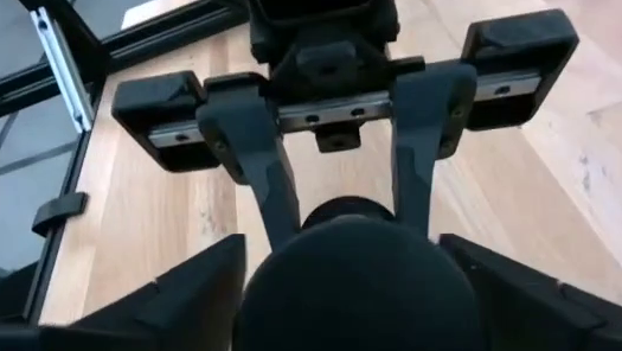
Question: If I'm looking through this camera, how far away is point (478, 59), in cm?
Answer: About 14.7cm from the camera.

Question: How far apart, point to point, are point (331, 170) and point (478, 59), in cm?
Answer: Estimated: 18.6cm.

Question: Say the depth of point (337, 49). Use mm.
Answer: The camera is 144mm from point (337, 49).

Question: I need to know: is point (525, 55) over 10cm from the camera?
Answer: Yes.

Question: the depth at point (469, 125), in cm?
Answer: I'd estimate 18.5cm.

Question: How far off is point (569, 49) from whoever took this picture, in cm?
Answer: Around 13.7cm.

